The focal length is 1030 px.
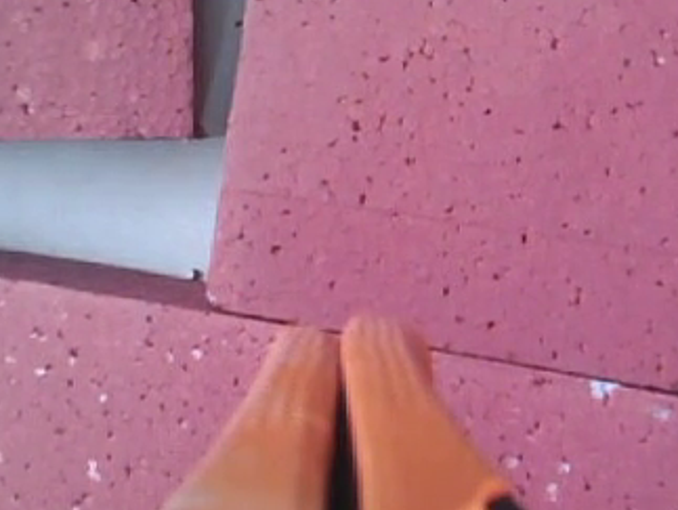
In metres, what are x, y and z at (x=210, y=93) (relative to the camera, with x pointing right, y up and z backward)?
(-0.035, 0.044, -0.279)

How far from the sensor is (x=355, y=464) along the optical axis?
92 mm

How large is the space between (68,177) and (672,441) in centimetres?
17.1

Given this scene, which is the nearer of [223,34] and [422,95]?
[422,95]

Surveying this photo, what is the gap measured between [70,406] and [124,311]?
0.94 inches

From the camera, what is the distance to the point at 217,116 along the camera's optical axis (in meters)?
0.279

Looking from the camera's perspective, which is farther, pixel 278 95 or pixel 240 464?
pixel 278 95

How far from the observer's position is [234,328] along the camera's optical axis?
22.8 centimetres

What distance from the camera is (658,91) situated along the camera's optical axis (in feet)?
0.695

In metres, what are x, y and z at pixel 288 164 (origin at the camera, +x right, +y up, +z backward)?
(-0.011, 0.020, -0.224)

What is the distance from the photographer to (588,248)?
215 mm

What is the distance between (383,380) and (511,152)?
12.4 centimetres

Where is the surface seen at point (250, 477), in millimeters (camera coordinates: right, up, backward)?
(-7, -17, -85)

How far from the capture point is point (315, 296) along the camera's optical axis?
0.225 m

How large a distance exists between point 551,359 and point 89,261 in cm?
13.5

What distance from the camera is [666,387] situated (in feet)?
0.708

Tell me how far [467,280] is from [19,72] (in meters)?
0.109

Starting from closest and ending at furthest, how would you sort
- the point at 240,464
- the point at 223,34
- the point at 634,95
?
the point at 240,464, the point at 634,95, the point at 223,34

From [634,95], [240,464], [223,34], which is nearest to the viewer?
[240,464]

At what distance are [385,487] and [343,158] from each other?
0.470 feet

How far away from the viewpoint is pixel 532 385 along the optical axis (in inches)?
8.53

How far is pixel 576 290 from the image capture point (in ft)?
0.709
